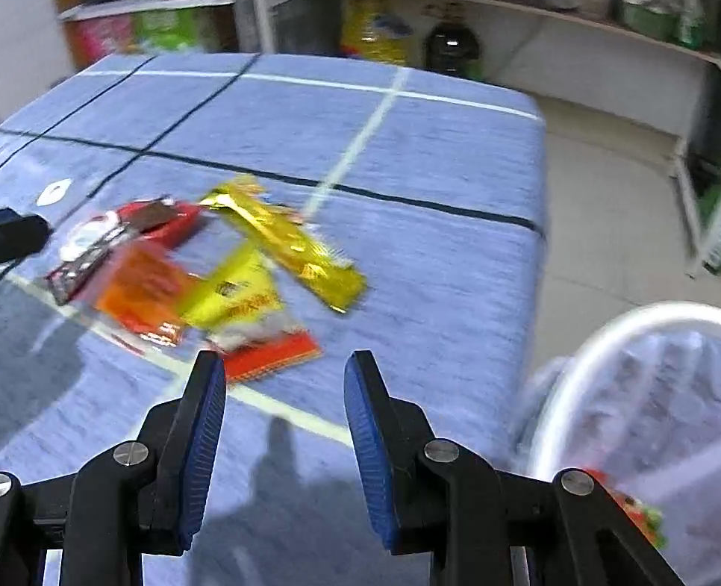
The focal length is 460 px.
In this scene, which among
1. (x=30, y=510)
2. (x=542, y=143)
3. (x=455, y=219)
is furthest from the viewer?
(x=542, y=143)

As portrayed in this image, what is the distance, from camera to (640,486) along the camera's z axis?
11.55 inches

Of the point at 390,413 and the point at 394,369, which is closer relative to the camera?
the point at 390,413

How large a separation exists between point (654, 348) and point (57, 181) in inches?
17.99

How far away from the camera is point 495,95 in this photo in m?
0.384

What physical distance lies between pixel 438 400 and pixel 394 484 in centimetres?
11.8

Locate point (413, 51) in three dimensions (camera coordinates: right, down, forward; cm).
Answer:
(15.8, -62.2, 108.5)

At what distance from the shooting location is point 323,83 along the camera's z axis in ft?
1.328

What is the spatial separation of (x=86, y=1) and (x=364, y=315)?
1356mm

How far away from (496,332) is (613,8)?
0.979 meters

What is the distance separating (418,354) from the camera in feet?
0.685

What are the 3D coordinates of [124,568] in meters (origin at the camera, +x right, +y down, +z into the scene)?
(-0.031, 0.040, 0.050)

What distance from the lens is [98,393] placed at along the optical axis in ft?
0.621

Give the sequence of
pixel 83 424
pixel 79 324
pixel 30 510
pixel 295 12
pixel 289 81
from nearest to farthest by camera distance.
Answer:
pixel 30 510
pixel 83 424
pixel 79 324
pixel 289 81
pixel 295 12

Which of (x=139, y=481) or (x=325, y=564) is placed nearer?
(x=139, y=481)

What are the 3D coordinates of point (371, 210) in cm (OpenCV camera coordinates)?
(0.7, -4.9, 27.7)

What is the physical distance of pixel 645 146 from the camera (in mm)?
1053

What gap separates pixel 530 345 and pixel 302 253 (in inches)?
4.87

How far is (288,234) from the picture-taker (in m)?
0.234

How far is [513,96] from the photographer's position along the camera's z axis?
0.385 meters

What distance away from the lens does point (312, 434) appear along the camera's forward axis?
182 mm

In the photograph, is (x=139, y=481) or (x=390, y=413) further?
(x=390, y=413)

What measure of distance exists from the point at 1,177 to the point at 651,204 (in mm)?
1246
